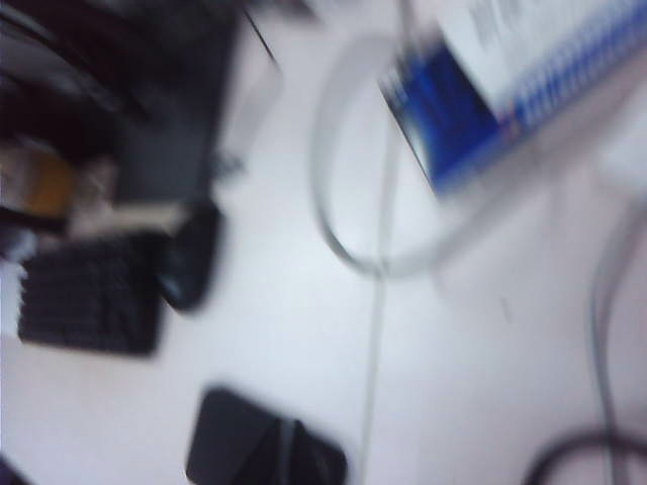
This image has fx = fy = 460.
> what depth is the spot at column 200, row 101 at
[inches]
21 in
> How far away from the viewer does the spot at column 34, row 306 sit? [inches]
27 in
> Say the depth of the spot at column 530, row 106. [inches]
10 in
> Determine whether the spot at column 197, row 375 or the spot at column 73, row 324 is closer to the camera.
the spot at column 197, row 375
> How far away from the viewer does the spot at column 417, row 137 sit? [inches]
12 in
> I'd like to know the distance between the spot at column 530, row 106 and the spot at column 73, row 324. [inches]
23 in
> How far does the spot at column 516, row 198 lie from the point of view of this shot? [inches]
11 in
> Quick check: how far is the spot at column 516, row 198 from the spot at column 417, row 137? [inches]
3 in
